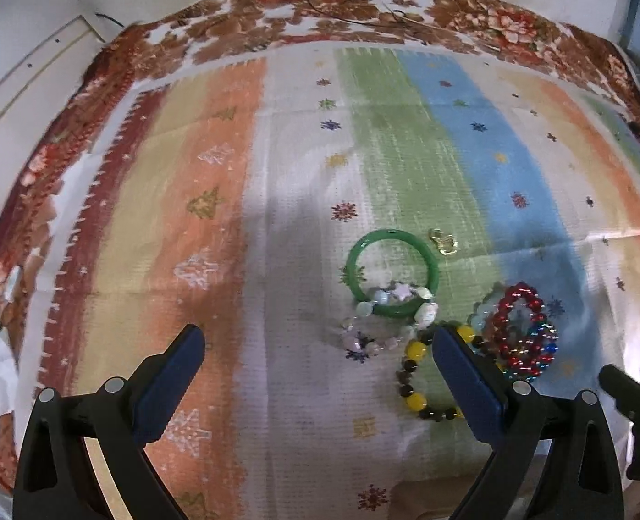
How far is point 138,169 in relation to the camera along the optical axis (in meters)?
0.296

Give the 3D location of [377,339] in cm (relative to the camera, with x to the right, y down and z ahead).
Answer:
(4.2, 5.8, 19.7)

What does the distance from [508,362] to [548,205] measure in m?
0.189

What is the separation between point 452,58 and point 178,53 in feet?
1.920

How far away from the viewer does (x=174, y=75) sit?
409 mm

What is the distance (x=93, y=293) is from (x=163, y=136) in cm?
22.9

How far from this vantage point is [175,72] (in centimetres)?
41.5

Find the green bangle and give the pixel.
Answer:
(392, 273)

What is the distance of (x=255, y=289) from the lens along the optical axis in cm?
21.8

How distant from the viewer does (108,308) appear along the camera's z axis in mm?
216

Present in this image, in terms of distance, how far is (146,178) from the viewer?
286 millimetres

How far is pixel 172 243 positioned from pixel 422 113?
0.325 metres

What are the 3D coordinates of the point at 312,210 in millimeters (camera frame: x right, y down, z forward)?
(-6, -44, 247)

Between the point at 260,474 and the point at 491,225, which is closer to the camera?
the point at 260,474

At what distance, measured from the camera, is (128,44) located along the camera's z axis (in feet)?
1.594

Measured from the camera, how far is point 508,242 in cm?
22.1

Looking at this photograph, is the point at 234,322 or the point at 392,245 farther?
the point at 392,245
